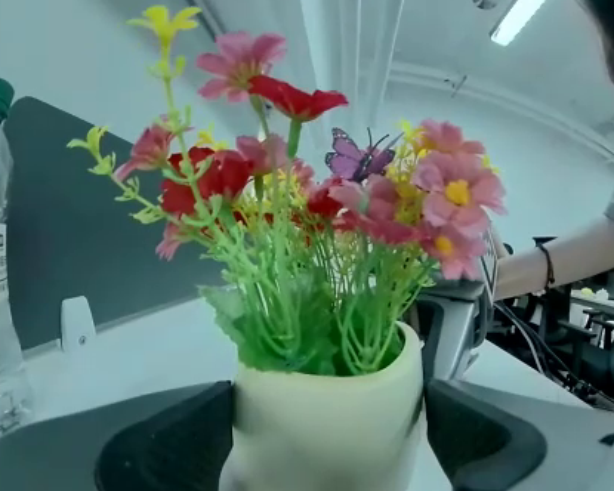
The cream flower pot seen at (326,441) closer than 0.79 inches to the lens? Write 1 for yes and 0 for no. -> 0
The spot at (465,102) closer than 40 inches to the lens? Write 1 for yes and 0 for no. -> 0
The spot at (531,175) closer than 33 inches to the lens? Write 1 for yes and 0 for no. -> 0
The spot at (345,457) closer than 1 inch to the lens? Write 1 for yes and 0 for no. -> 0
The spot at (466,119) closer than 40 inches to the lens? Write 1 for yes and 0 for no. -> 0
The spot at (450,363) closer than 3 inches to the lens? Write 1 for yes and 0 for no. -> 0
